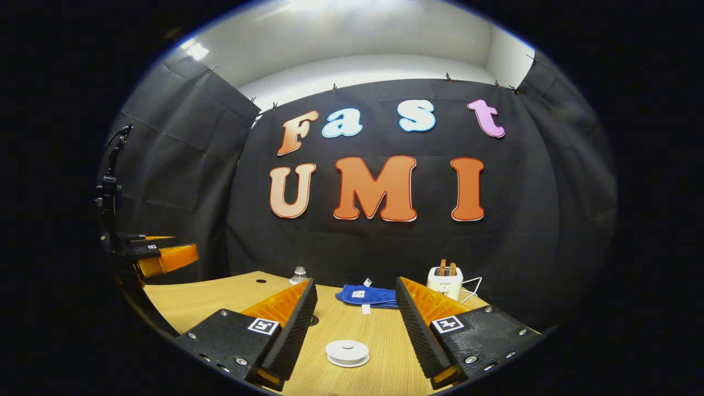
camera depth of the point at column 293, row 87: 118 centimeters
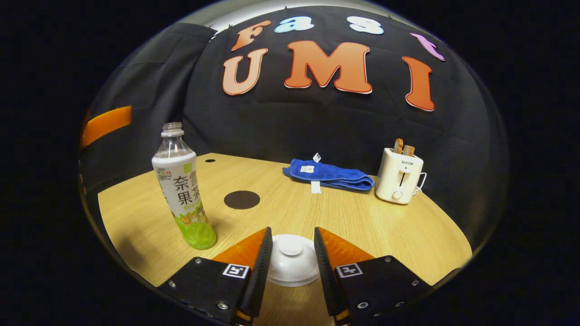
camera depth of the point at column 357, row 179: 43 centimeters
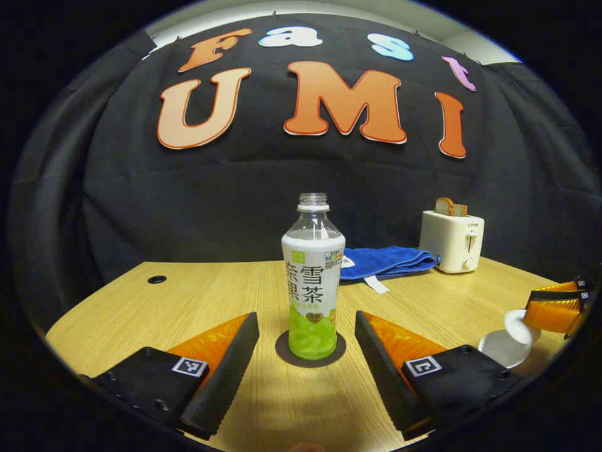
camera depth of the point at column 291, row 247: 15 centimeters
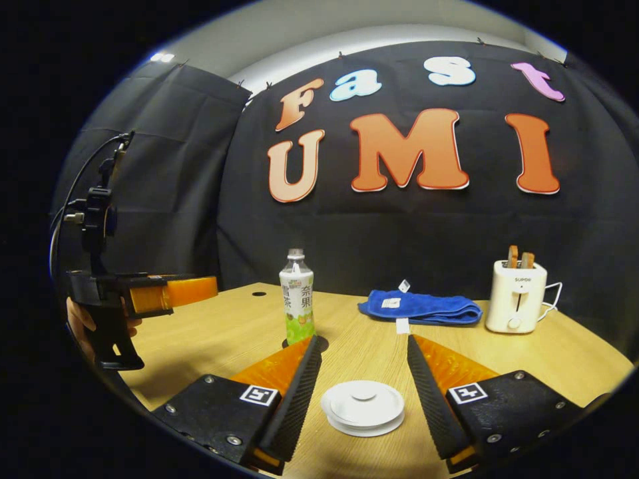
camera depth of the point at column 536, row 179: 32 centimeters
